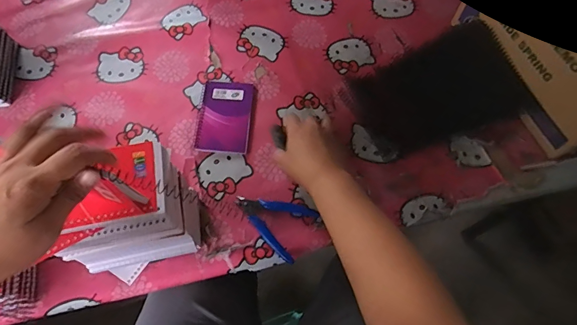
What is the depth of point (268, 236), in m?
0.56
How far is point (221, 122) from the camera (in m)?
0.62
